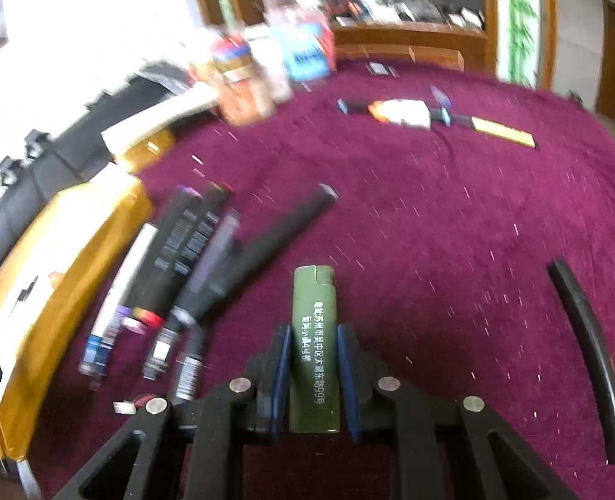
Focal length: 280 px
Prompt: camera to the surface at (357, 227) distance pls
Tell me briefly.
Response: 194 mm or so.

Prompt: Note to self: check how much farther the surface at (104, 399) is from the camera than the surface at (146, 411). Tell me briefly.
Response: Estimated 73 mm.

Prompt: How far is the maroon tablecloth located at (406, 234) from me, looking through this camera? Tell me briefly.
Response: Estimated at 182 mm.

